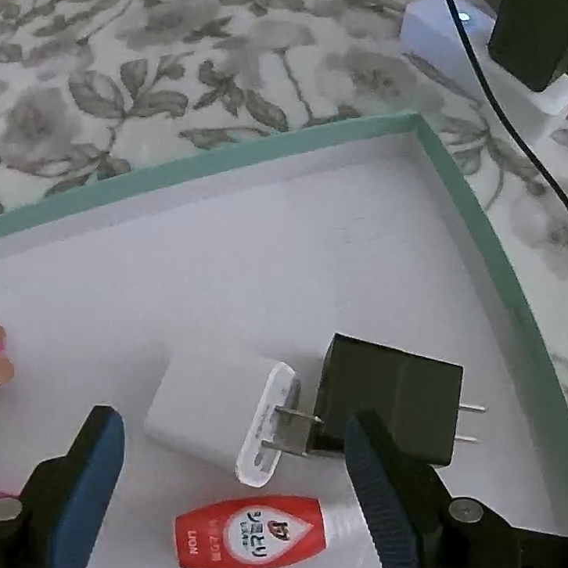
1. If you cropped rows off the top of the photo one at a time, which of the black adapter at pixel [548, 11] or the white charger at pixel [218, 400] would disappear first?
The black adapter
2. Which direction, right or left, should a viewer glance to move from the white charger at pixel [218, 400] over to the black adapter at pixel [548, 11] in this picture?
Right
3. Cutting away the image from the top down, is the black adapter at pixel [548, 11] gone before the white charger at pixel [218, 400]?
Yes
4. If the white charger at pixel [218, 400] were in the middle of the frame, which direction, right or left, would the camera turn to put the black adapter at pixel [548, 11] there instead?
Right
